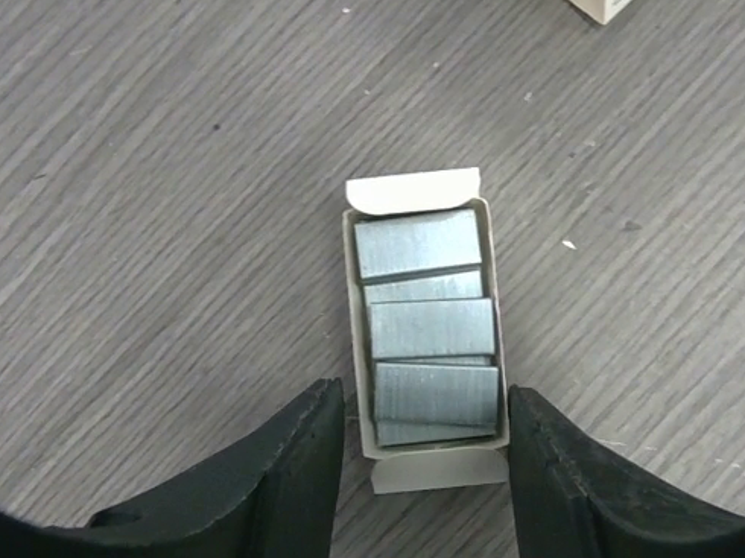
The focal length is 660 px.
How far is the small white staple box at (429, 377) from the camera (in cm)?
14.7
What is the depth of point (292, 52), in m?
0.16
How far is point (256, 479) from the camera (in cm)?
8.8
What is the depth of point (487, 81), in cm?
15.7
